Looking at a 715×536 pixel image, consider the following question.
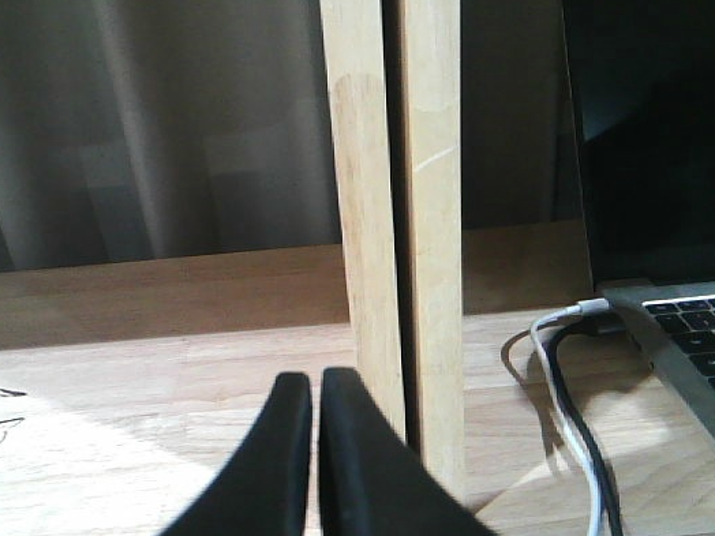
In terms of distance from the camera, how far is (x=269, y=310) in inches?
18.64

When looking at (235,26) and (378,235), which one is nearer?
(378,235)

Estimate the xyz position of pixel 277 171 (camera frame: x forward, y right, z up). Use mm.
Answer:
(636, -76, 92)

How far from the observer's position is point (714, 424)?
331 mm

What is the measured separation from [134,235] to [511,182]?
0.364 m

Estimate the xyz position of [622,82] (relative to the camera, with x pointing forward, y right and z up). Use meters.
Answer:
(0.451, 0.173, 0.121)

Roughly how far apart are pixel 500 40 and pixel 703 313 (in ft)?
0.904

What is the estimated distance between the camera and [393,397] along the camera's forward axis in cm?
26.7

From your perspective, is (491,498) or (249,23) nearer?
(491,498)

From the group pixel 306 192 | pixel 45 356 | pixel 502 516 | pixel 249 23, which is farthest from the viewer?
pixel 306 192

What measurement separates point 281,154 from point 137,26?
167 millimetres

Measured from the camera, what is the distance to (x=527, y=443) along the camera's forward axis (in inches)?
13.58

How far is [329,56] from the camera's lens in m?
0.208

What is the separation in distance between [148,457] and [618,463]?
0.232m

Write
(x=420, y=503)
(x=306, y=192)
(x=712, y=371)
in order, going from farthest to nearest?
(x=306, y=192)
(x=712, y=371)
(x=420, y=503)

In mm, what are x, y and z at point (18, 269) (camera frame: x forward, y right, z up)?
(624, -320, -1)

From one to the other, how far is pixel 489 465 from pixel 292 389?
0.254 meters

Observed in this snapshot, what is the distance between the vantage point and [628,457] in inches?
13.12

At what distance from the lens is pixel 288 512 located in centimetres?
7.1

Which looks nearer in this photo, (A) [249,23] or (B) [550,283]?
(B) [550,283]

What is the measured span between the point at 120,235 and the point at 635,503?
0.512 metres

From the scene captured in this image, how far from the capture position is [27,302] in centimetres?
51.4

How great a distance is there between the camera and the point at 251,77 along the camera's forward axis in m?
0.594
